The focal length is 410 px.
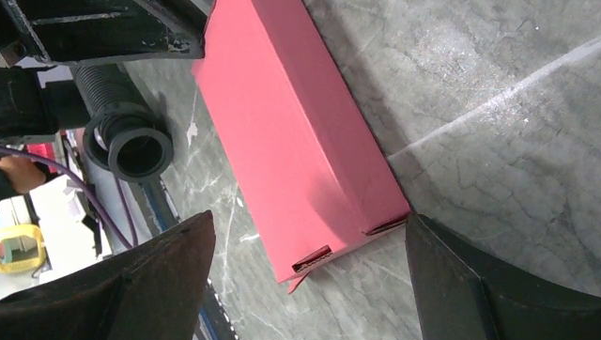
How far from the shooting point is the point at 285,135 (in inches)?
6.52

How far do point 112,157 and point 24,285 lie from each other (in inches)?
124.61

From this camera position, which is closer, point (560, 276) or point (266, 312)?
point (560, 276)

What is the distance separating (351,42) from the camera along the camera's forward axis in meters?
0.158

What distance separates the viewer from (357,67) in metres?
0.159

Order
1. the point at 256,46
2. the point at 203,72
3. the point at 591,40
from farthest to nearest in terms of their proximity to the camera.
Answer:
the point at 203,72
the point at 256,46
the point at 591,40

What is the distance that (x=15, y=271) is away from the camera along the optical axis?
112.90 inches

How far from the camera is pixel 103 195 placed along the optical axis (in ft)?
2.658

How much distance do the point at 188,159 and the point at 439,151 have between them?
0.261m

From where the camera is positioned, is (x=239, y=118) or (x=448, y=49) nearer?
(x=448, y=49)

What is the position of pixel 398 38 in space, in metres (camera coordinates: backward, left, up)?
(-0.139, -0.034, 0.046)

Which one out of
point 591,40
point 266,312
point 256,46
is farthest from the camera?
point 266,312

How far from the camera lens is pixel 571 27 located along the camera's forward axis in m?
0.094

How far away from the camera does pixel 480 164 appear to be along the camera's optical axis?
0.123m

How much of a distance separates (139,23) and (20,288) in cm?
335.2

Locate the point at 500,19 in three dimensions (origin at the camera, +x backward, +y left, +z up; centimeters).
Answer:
(-10.8, -5.5, 4.1)

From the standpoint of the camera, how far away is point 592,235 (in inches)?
3.96

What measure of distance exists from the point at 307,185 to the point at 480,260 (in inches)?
3.18

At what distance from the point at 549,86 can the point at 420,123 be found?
0.045 meters

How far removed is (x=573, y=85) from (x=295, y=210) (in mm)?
110

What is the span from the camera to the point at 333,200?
149 millimetres

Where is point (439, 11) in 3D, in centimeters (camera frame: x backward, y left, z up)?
(-12.3, -4.3, 4.9)

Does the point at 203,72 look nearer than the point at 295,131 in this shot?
No
